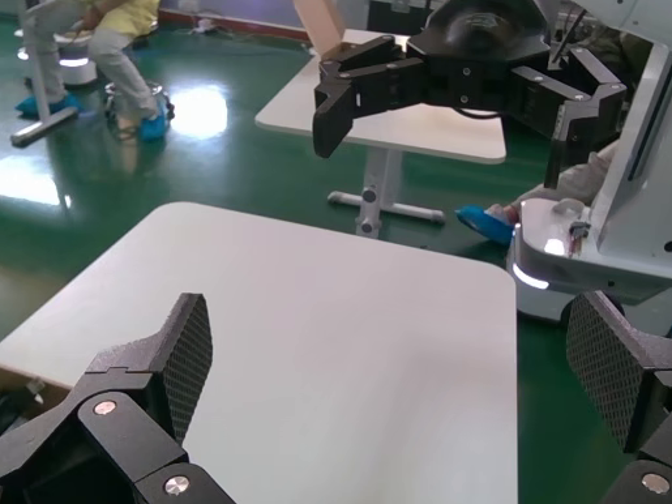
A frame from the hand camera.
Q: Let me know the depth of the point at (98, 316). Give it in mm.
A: Looking through the camera, the point at (98, 316) is about 697 millimetres away.
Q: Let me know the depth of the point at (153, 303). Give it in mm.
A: Looking through the camera, the point at (153, 303) is about 723 millimetres away.
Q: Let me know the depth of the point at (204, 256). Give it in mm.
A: Looking through the camera, the point at (204, 256) is about 823 millimetres away.
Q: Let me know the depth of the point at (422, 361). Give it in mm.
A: Looking through the camera, the point at (422, 361) is about 681 millimetres away.
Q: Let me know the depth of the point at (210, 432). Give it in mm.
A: Looking through the camera, the point at (210, 432) is about 567 millimetres away.
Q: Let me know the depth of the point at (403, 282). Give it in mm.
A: Looking through the camera, the point at (403, 282) is about 812 millimetres away.
